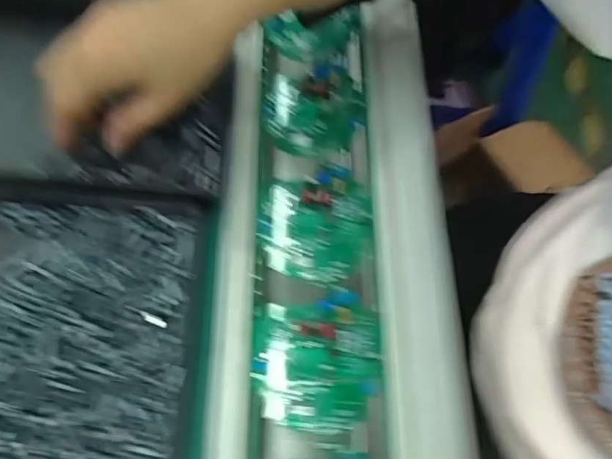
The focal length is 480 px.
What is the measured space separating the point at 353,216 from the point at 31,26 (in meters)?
0.288

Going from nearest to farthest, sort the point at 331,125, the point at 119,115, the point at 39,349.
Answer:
the point at 39,349 < the point at 119,115 < the point at 331,125

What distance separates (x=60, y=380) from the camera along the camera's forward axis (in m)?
0.278

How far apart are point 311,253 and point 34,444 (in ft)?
0.678

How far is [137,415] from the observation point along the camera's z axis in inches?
10.93

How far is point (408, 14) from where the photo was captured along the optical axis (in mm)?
449

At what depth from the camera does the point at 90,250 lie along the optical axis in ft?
1.053

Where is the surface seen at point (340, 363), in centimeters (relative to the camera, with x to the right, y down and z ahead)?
(2.4, 9.1, 32.7)

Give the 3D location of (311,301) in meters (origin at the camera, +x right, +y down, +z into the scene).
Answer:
(0.004, 0.052, 0.342)

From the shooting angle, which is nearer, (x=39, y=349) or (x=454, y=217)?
(x=39, y=349)

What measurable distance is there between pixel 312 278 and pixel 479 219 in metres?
0.326

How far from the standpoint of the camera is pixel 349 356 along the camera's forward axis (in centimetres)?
32.8

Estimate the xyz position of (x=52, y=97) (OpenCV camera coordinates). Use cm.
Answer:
(-16.7, -8.7, 31.7)

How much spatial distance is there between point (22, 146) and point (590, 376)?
1.512ft

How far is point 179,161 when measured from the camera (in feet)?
1.164

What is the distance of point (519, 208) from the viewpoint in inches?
22.86

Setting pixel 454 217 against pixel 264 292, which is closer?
pixel 264 292

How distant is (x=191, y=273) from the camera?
322 millimetres

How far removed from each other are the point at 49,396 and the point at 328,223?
21.2 cm

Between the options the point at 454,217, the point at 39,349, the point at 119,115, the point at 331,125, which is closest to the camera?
the point at 39,349

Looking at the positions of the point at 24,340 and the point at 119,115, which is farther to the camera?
the point at 119,115

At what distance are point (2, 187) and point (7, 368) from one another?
4.43 inches

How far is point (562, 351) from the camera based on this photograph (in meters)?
0.317
